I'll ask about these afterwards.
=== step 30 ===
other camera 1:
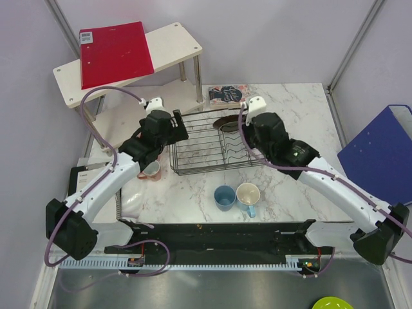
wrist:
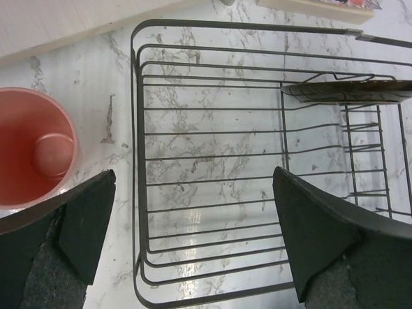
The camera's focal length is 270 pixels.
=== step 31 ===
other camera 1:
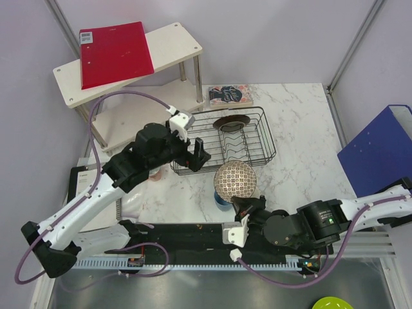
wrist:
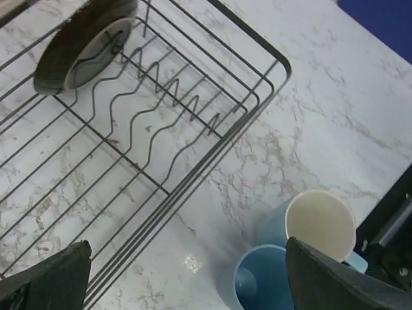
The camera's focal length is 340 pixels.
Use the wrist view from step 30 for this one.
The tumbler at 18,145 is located 8.8 inches from the end effector's fingertips.
